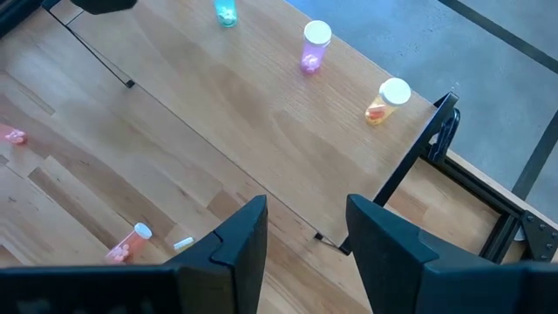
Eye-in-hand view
- the spot at pixel (51,65) depth from viewpoint: 474 millimetres
- the spot at pixel (51,65) / the spot at pixel (491,169) distance: 1697 millimetres
- the spot at pixel (525,112) range from camera: 1470 millimetres
